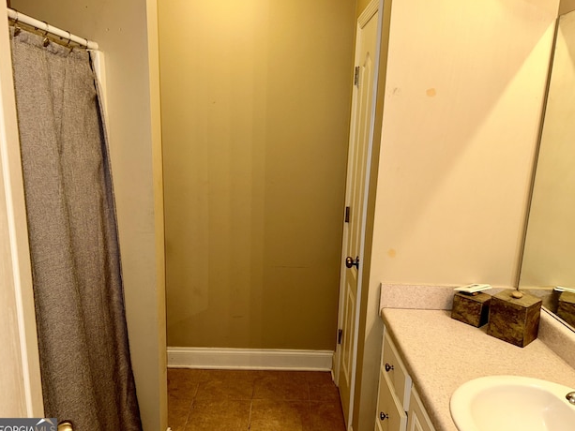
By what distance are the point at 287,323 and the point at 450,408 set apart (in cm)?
174

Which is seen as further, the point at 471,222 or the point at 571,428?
the point at 471,222

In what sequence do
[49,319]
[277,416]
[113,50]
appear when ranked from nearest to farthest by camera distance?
[49,319], [113,50], [277,416]

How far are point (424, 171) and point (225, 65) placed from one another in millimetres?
1394

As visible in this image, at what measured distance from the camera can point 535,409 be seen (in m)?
1.14

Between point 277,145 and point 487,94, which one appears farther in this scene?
point 277,145

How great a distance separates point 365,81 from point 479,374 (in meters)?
1.42

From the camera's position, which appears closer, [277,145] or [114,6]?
[114,6]

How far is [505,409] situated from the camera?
115 centimetres

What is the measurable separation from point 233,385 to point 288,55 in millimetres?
2042

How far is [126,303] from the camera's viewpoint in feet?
5.93

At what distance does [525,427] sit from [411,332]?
0.43 metres

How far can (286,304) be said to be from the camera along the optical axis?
2.70 metres

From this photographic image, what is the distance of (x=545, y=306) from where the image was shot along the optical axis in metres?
1.48

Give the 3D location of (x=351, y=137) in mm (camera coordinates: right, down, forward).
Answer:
(372, -457, 2420)

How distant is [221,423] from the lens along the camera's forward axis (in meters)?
2.30

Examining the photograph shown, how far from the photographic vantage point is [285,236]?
103 inches

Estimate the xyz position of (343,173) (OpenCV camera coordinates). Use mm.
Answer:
(344, -255, 2539)

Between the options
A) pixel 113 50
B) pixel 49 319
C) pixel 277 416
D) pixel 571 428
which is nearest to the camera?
pixel 571 428

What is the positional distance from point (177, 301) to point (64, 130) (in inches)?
59.8

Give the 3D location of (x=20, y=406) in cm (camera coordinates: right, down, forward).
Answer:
(-47, 34, 73)

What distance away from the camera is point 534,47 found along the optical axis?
148 centimetres

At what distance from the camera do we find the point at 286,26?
2369 mm
